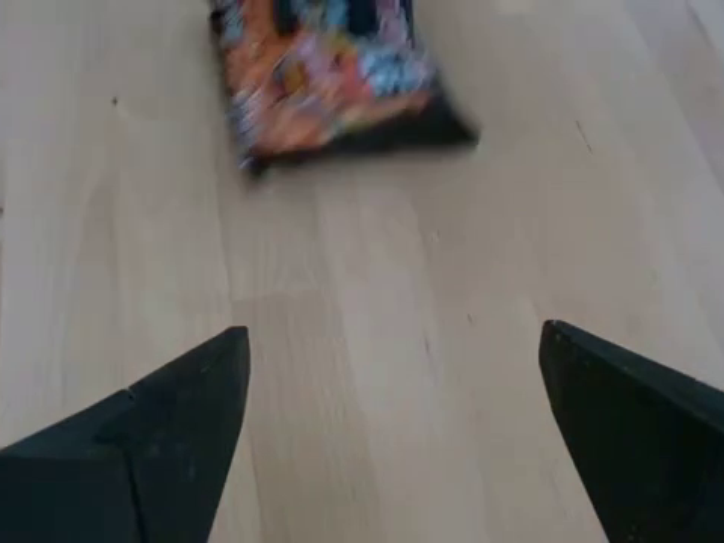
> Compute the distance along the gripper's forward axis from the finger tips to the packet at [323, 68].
Close to 17.3 cm.
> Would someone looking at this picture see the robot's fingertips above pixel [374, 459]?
Yes.
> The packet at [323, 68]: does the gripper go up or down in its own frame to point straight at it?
Shift up.
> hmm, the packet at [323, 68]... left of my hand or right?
The packet at [323, 68]? left.
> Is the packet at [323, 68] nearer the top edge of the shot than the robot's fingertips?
Yes.
